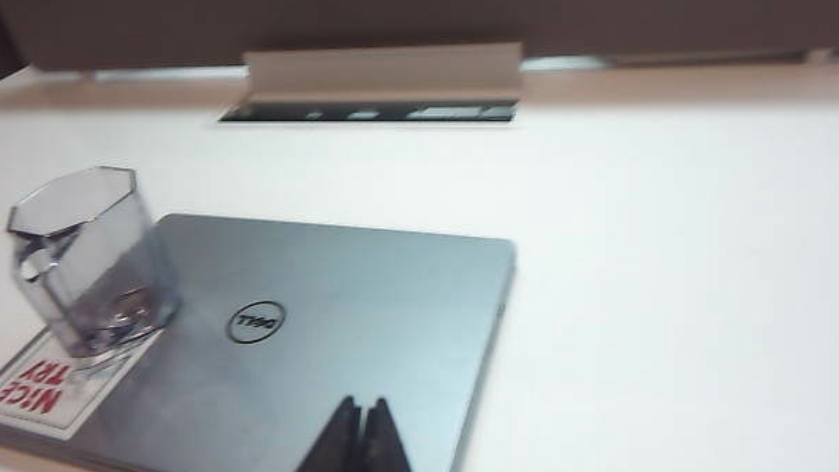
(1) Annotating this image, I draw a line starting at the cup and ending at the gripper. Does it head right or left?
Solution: right
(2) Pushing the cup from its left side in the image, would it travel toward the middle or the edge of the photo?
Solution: the middle
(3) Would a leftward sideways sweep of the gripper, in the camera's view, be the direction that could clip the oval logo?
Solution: yes
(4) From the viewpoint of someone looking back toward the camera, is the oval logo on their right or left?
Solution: right
